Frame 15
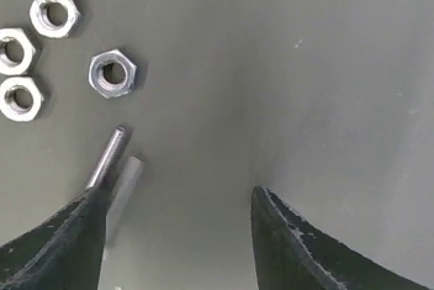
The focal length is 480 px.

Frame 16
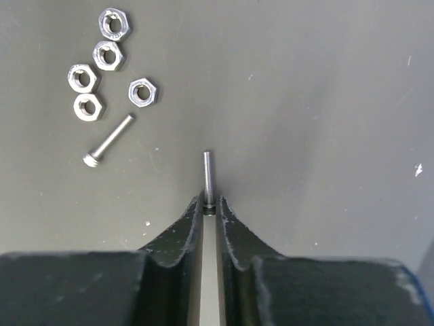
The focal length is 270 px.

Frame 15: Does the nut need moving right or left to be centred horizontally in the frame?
right
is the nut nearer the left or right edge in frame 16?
left
